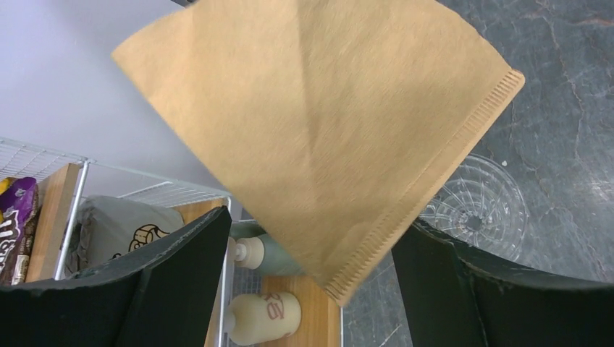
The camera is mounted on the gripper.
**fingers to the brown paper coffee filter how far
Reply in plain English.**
approx 0.058 metres

